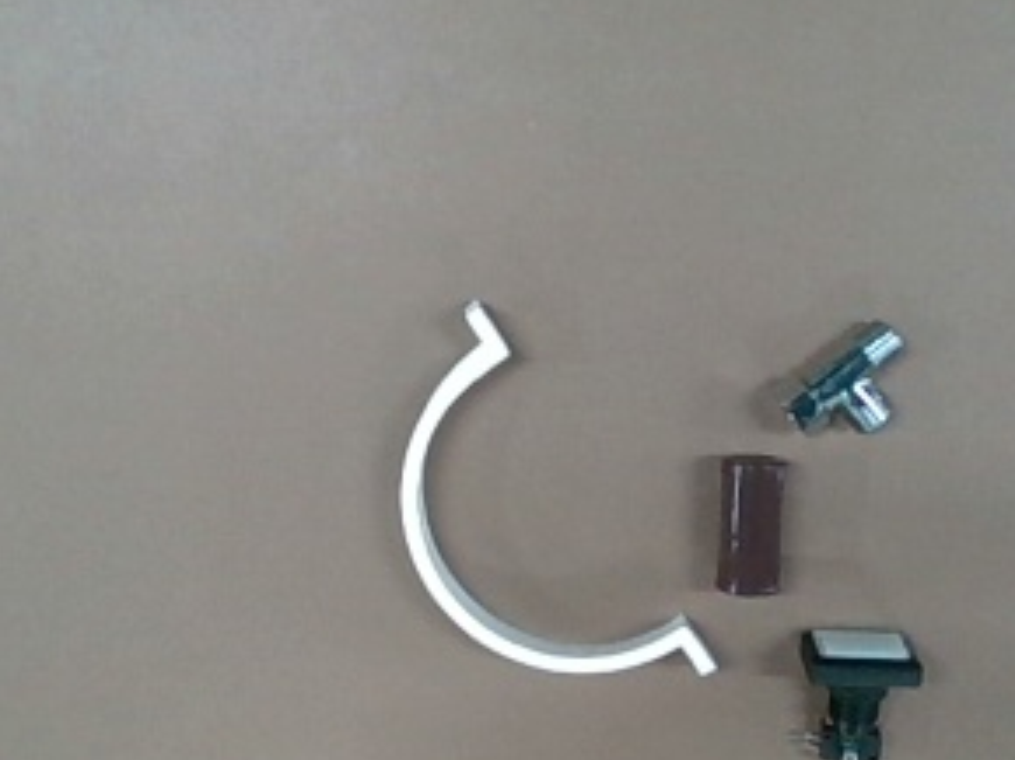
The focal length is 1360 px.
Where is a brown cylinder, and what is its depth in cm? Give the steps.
Pixel: (750, 548)
Edge pixels: (746, 594), (754, 458)
Size in the image = sqrt((754 - 746)^2 + (594 - 458)^2) = 136 px
Actual size ≈ 6.2 cm
Depth = focal length * actual size / size in the image = 1360 * 6.2 / 136 = 62.0 cm
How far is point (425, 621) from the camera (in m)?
0.649
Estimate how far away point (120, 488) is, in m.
0.644
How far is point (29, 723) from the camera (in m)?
0.668
